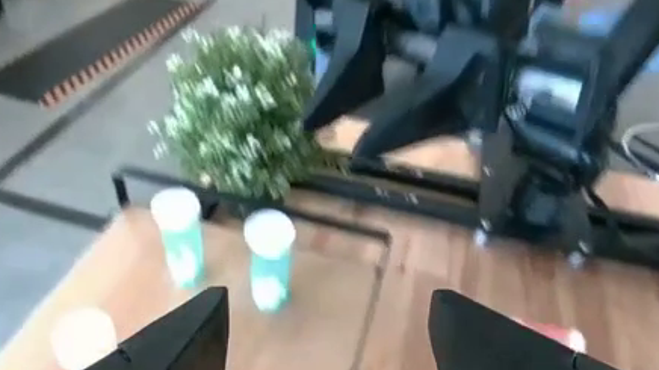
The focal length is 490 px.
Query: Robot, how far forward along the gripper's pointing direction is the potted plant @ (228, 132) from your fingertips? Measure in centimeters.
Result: 33.7 centimeters
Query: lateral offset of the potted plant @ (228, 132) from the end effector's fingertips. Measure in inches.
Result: Left: 2.7 inches
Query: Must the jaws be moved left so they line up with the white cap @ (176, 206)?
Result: Yes
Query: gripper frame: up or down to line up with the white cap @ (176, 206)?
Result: Down
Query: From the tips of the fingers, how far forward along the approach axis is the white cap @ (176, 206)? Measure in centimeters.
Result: 18.0 centimeters
